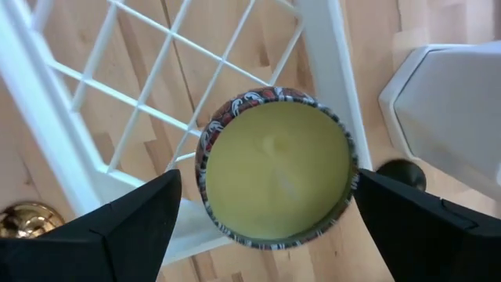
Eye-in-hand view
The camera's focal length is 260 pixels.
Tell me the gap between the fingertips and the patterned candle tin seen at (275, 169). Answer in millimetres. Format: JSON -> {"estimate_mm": 9}
